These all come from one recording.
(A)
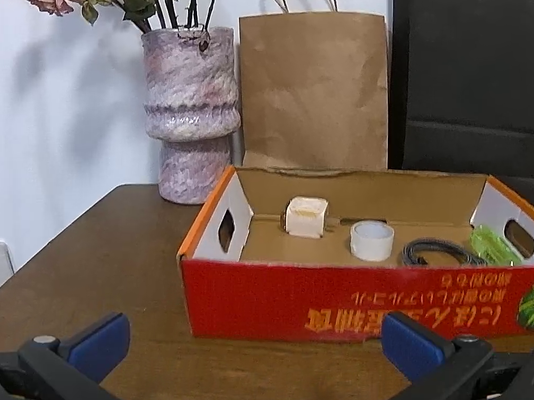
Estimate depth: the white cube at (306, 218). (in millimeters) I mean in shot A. 434 mm
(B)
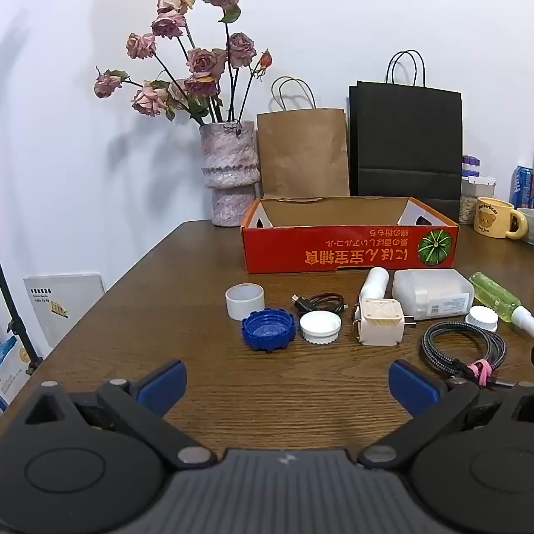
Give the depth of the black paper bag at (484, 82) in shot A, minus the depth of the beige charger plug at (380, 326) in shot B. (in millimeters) 135 mm
